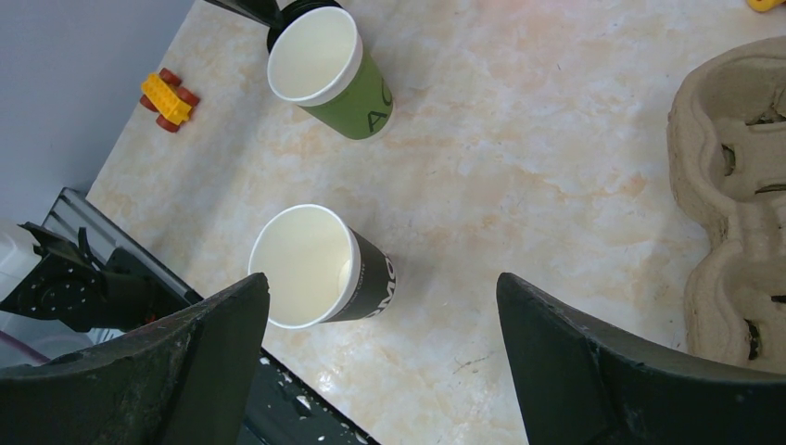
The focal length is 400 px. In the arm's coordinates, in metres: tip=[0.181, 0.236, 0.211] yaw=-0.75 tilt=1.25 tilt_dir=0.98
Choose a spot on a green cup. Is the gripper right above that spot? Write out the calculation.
Green cup: at (323, 71)
Going straight down, the gripper lands at: (490, 328)
Gap right in the image ≈ -0.115 m
Gap up in the image ≈ 0.221 m
Image right, in the arm's axes = (cos(yaw), sin(yaw)) = (cos(-0.75), sin(-0.75)) = (0.732, -0.682)
Image up, in the arm's axes = (-sin(yaw), cos(yaw)) = (0.682, 0.732)
Move = gap right · image right + gap up · image up = -0.115 · (0.732, -0.682) + 0.221 · (0.682, 0.732) = (0.067, 0.240) m
Goal = tip + move = (0.181, 0.236) + (0.067, 0.240) = (0.248, 0.476) m
Length of the move = √(0.067² + 0.240²) = 0.249 m
Lined up (within 0.02 m)? 0.249 ≥ 0.02, so no
